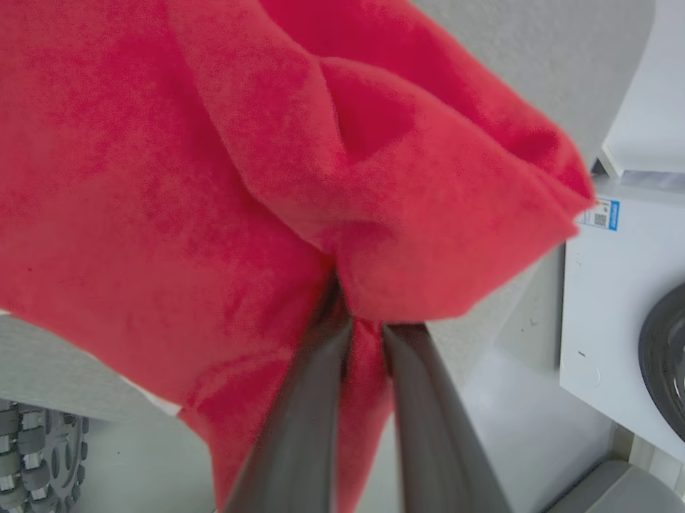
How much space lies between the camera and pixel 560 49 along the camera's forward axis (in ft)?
0.696

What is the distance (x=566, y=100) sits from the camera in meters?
0.228

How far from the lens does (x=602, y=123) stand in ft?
0.837

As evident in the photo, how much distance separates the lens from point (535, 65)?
205mm
